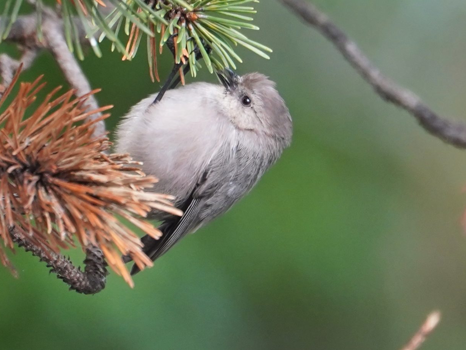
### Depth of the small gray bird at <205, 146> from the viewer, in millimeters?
296mm

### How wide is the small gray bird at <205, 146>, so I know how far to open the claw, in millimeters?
49mm

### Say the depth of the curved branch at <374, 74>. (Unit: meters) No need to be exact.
0.29m

